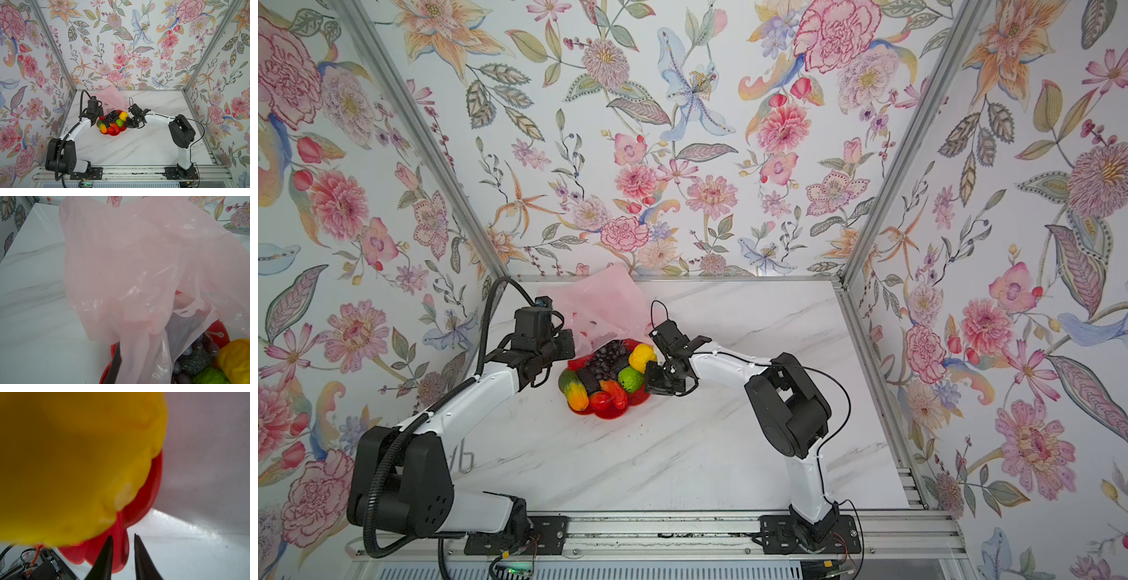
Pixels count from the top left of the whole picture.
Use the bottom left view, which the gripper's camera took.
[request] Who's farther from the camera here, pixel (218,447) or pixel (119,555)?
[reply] Ranking pixel (218,447) and pixel (119,555) by depth, the farther comes out as pixel (119,555).
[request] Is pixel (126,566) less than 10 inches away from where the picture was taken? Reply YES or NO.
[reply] YES
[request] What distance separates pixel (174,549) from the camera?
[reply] The distance between the lens and pixel (174,549) is 4.6 inches.
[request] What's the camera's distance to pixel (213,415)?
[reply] Along the camera's viewing axis, pixel (213,415) is 2.8 inches out.
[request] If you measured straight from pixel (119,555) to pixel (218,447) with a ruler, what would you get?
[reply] The vector from pixel (119,555) to pixel (218,447) has a length of 4.5 inches.
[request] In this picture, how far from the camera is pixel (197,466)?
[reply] Along the camera's viewing axis, pixel (197,466) is 3.3 inches out.
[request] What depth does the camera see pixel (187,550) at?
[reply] Looking through the camera, pixel (187,550) is about 4.3 inches away.
